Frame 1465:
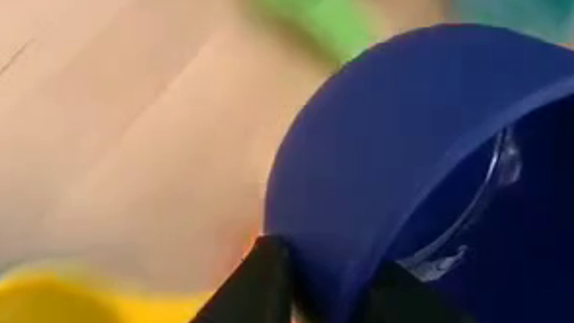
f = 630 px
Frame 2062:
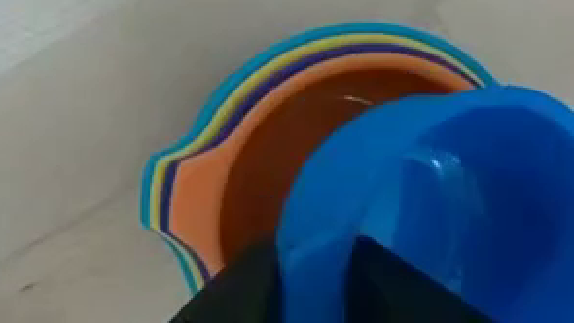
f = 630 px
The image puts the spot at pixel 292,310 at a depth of nine centimetres.
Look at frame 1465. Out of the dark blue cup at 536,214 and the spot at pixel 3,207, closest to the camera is the dark blue cup at 536,214.
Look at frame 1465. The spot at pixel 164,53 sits thirty-five centimetres from the camera.
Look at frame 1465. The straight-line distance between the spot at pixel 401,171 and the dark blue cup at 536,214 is six centimetres.
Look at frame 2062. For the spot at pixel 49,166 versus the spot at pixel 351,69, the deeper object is the spot at pixel 49,166.
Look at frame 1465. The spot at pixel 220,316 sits seven centimetres from the camera.
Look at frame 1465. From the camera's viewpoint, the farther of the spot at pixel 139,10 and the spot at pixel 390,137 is the spot at pixel 139,10.
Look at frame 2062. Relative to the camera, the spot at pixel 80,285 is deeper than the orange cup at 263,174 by six centimetres.
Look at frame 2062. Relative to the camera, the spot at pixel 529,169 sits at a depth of thirteen centimetres.
